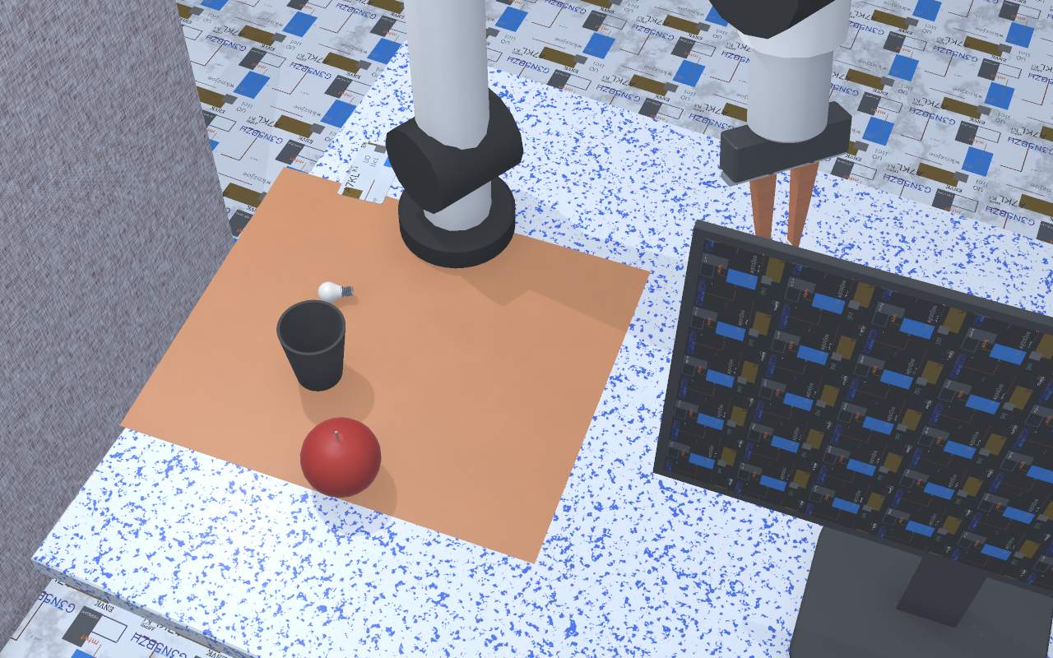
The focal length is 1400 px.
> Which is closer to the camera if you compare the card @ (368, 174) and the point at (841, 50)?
the card @ (368, 174)
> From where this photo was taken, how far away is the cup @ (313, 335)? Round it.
around 1.4m
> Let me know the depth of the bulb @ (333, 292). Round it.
around 1.5m
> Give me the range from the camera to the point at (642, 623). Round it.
around 1.3m
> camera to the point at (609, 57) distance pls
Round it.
around 2.8m
